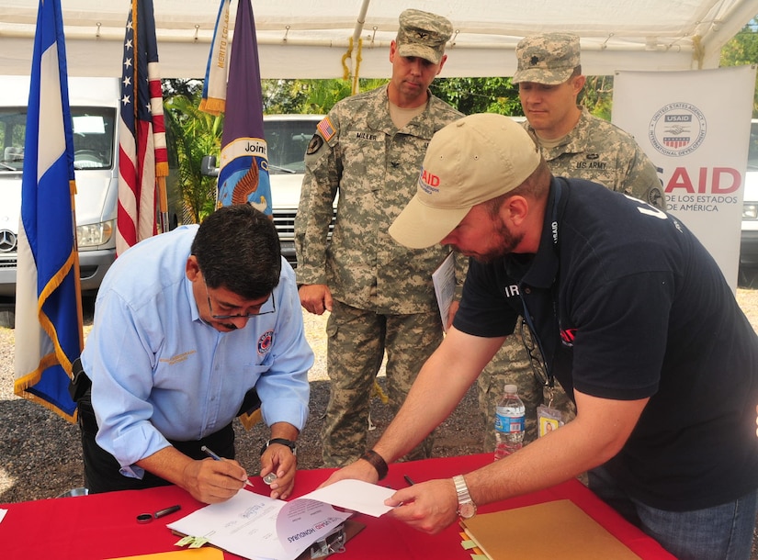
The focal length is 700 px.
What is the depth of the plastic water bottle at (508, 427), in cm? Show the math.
Edges: (510, 384), (509, 455)
Physical size ~ 21.8 cm
Size in the image = sqrt((510 - 509)**2 + (455 - 384)**2) = 71 px
Depth = focal length * physical size / size in the image = 700 * 21.8 / 71 = 214.9 cm
